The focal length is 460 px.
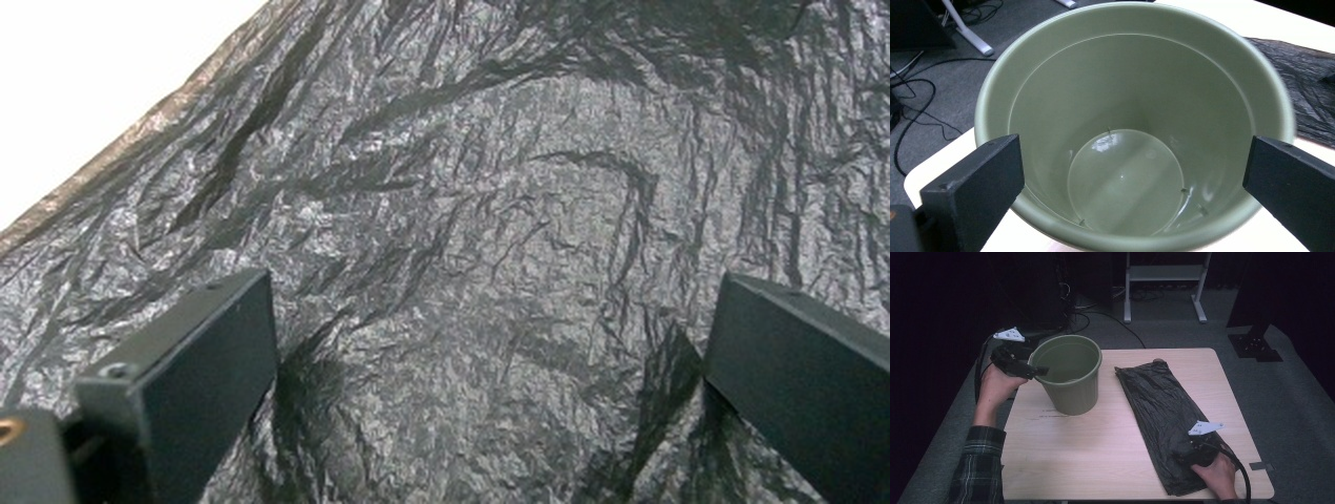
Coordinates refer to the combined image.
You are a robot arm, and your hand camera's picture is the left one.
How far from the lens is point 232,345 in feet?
0.24

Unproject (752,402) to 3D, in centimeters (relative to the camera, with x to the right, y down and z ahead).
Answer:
(5.2, 2.5, 7.6)

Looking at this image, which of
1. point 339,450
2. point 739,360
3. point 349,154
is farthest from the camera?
point 349,154

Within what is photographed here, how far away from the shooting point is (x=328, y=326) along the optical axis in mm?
110

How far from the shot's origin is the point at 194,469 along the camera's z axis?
0.07m

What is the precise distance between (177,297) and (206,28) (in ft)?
0.32

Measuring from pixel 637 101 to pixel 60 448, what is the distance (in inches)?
5.67

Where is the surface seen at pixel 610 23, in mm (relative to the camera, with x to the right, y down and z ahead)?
(53, -74, 147)

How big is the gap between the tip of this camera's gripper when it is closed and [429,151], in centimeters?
3.9

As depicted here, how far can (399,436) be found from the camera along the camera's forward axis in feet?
0.33

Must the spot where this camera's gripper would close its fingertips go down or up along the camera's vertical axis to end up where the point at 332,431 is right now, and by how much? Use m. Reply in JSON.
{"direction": "down", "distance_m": 0.033}

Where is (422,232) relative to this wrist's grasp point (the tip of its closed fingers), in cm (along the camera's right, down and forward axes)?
(-1.4, -1.2, 0.6)

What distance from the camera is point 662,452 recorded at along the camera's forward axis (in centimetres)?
9.7

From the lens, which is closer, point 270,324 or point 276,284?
point 270,324

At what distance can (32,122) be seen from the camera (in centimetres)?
12.8

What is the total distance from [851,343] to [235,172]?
13.2cm

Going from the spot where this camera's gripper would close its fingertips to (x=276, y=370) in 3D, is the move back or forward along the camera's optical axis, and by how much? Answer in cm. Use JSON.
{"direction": "back", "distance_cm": 2.4}

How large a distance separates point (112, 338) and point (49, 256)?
37 mm

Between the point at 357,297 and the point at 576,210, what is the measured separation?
0.196 ft

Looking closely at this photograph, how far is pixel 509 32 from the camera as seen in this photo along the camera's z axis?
144 millimetres

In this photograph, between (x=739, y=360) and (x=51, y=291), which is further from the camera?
(x=51, y=291)

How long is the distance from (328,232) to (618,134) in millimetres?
84

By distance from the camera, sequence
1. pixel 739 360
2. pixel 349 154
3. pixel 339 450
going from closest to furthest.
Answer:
pixel 739 360
pixel 339 450
pixel 349 154

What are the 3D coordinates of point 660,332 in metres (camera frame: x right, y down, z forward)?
(0.051, 0.019, 0.107)

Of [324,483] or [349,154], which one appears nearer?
[324,483]

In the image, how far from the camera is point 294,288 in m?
0.11

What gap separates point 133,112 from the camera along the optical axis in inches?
5.13
